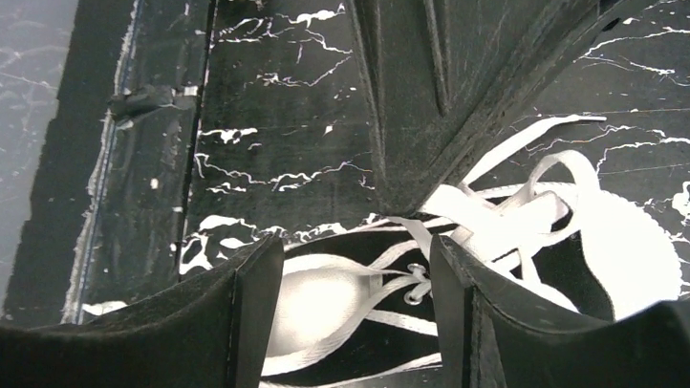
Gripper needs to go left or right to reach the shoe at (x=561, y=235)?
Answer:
Right
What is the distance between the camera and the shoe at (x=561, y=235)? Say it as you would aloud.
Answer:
Twenty centimetres
